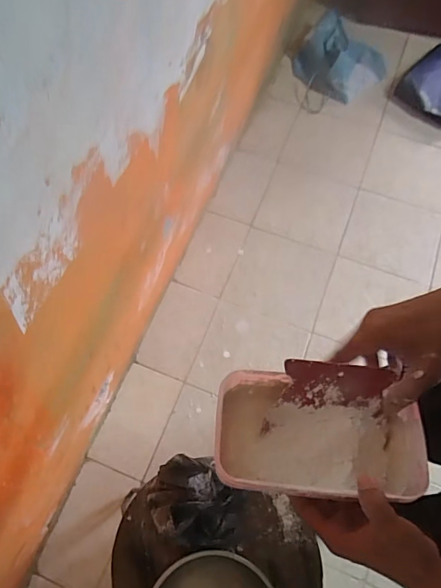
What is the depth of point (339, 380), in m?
0.407
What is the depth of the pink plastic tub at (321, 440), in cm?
41.8
